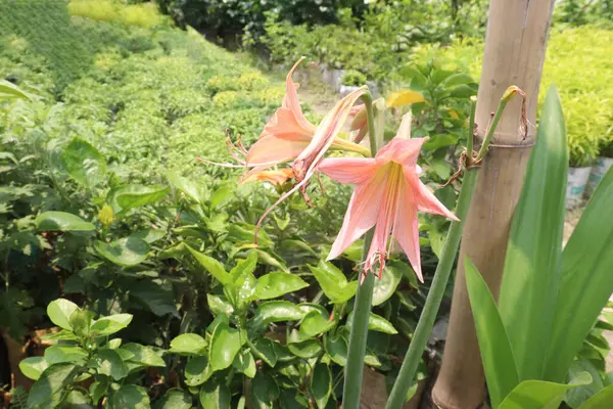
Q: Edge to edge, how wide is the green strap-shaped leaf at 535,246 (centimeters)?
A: My estimate is 5.5cm.
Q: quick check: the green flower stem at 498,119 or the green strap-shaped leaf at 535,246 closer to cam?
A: Closer: the green flower stem
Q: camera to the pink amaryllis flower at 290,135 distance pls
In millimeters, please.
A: Somewhere near 675mm.
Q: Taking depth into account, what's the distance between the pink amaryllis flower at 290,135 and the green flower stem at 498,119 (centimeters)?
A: About 17.4cm.
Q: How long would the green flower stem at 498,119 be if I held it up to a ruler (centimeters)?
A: I'd put the green flower stem at 498,119 at 6.8cm.
